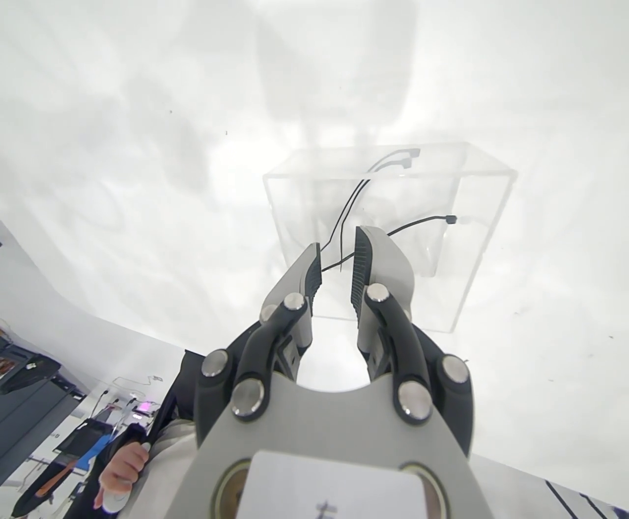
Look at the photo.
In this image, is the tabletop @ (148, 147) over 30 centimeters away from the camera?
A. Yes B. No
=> B
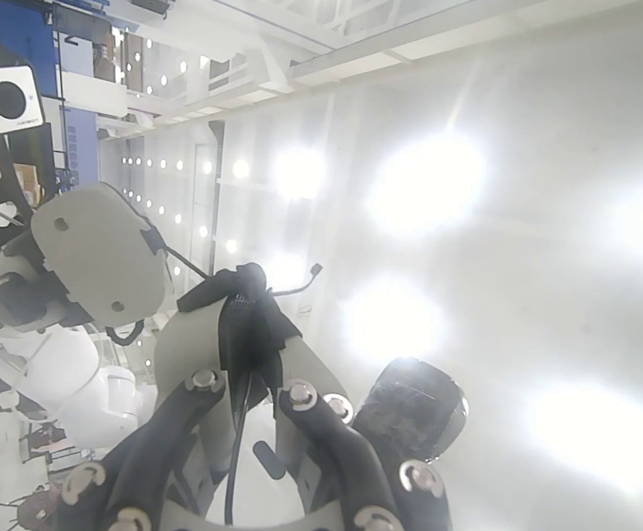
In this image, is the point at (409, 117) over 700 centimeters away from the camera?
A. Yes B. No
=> B
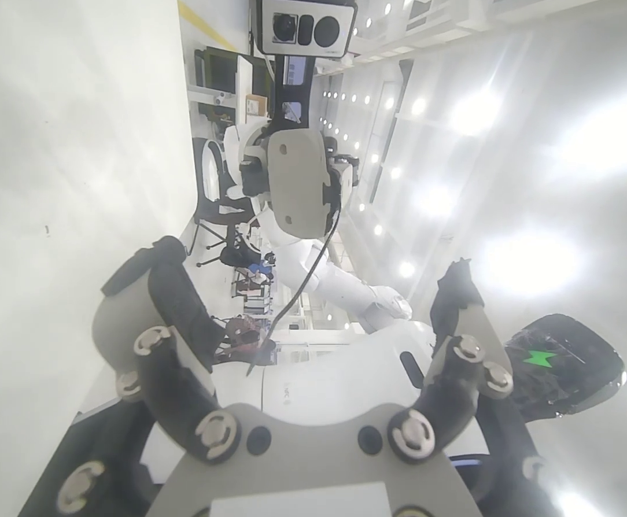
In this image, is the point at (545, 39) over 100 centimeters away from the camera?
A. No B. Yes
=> B
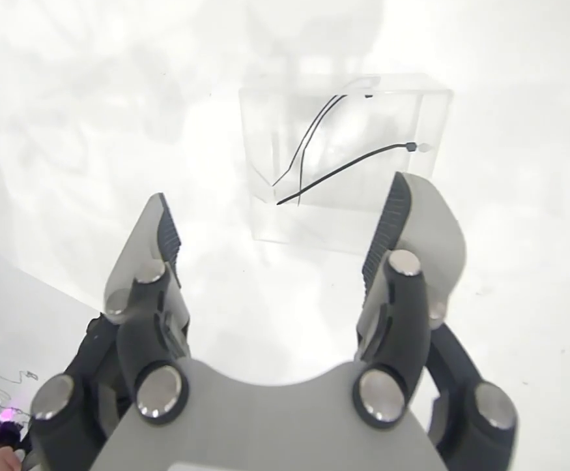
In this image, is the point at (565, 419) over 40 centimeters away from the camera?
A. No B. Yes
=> A
